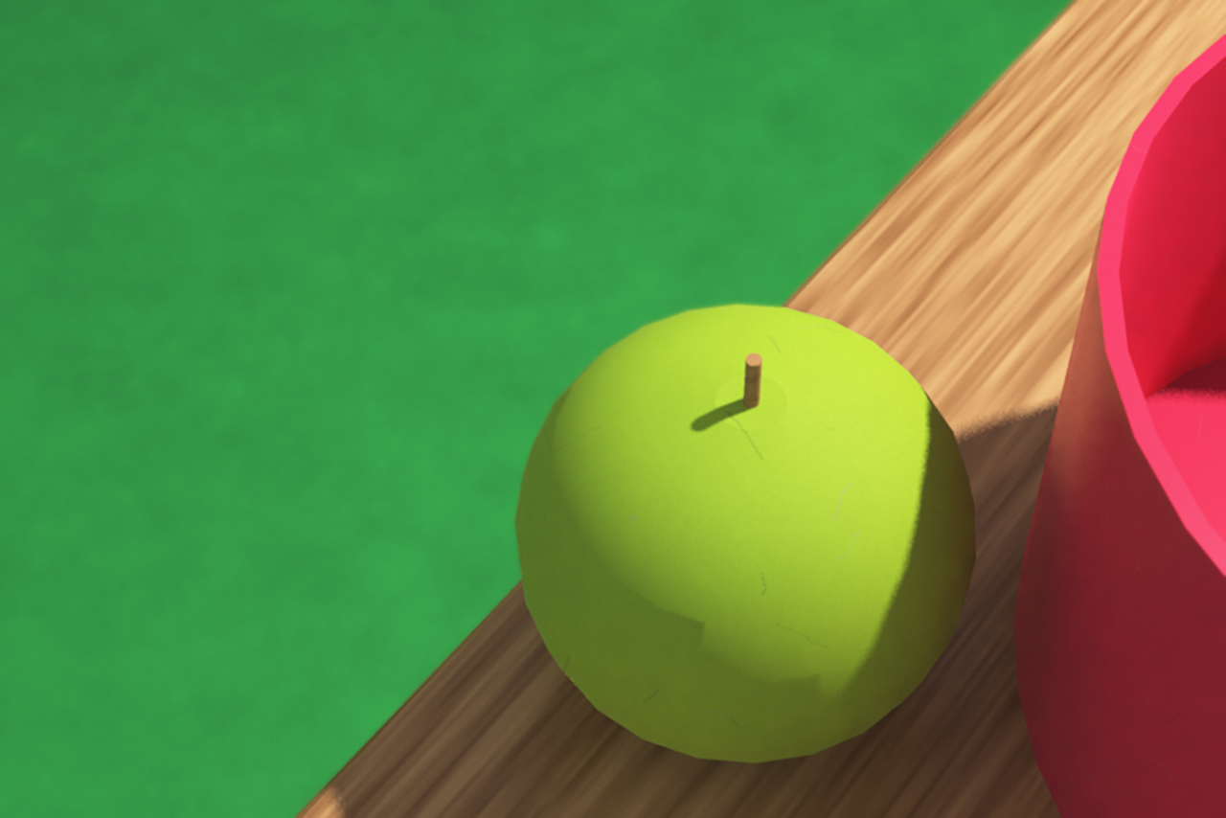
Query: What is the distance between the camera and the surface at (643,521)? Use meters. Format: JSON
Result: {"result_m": 0.268}
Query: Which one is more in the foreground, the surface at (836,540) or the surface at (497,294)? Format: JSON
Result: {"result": "surface at (836,540)"}
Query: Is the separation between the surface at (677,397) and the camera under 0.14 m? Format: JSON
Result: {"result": false}
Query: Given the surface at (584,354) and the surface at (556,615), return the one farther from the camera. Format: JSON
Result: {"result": "surface at (584,354)"}
